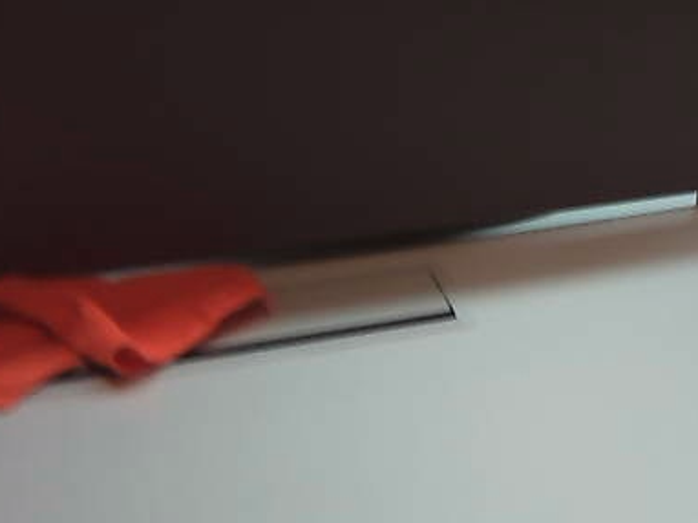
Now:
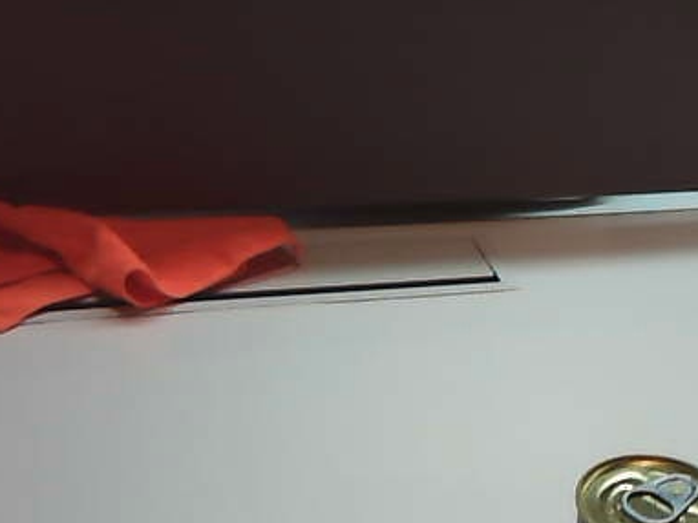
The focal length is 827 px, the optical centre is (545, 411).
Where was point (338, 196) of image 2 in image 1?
[299, 236]
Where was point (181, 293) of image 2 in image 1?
[164, 358]
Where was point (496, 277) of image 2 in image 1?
[452, 311]
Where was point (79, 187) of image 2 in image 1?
[54, 252]
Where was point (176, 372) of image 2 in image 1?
[171, 443]
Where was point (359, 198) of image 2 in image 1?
[318, 236]
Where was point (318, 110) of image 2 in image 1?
[273, 162]
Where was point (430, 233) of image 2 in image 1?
[388, 263]
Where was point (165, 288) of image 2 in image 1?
[150, 357]
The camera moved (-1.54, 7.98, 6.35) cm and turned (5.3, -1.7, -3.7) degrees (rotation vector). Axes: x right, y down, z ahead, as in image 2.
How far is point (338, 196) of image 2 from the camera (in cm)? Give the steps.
Match in image 1: (299, 236)
Lens distortion: small
Corrected for the turn = (299, 236) rotated by (-5.3, 1.7, 3.7) degrees = (338, 301)
Shift in y = 301 - 196 = 105 px
Pixels from centre = 301 - 411 = -110 px
Depth = (focal length * move down - pixels from centre * move ahead) / shift = (827 * 7.98 - (-110) * 6.35) / 105 = (6599.46 - (-698.5)) / 105 = 7297.96 / 105 = 69.5 cm
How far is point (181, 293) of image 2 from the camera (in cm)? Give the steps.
Match in image 1: (164, 358)
Lens distortion: small
Corrected for the turn = (164, 358) rotated by (-5.3, 1.7, 3.7) degrees = (196, 411)
Shift in y = 411 - 293 = 118 px
Pixels from centre = 411 - 411 = 0 px
Depth = (focal length * move down - pixels from centre * move ahead) / shift = (827 * 7.98 - 0 * 6.35) / 118 = (6599.46 - 0) / 118 = 6599.46 / 118 = 55.9 cm
